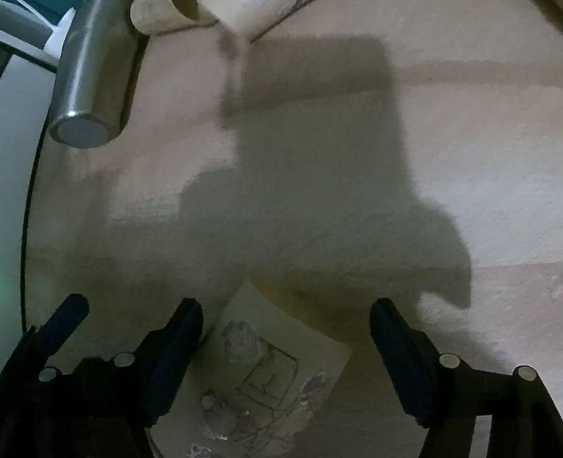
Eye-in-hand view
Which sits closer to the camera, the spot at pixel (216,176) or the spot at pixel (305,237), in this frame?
Between the spot at pixel (216,176) and the spot at pixel (305,237), the one more in the foreground is the spot at pixel (305,237).

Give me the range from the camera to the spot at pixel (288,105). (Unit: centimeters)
Relative to the camera, the spot at pixel (288,105) sits at a depth of 15.6 cm.

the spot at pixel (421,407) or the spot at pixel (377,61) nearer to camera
Looking at the spot at pixel (421,407) and the spot at pixel (377,61), the camera sits closer to the spot at pixel (421,407).

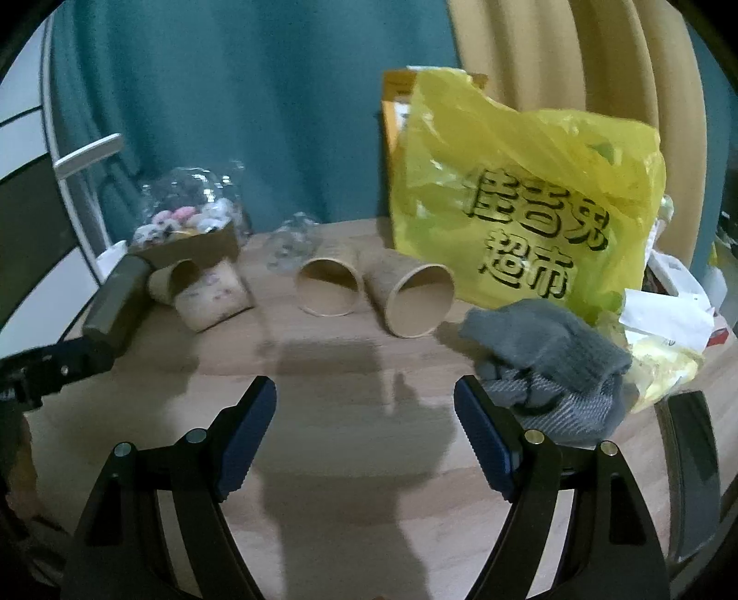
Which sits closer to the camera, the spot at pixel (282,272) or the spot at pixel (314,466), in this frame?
Between the spot at pixel (282,272) and the spot at pixel (314,466), the one more in the foreground is the spot at pixel (314,466).

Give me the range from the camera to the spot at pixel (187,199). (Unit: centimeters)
Relative to the camera, the spot at pixel (187,199) sits at a depth of 41.4 cm.

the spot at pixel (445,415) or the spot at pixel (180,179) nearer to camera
Looking at the spot at pixel (445,415) and the spot at pixel (180,179), the camera sits closer to the spot at pixel (445,415).

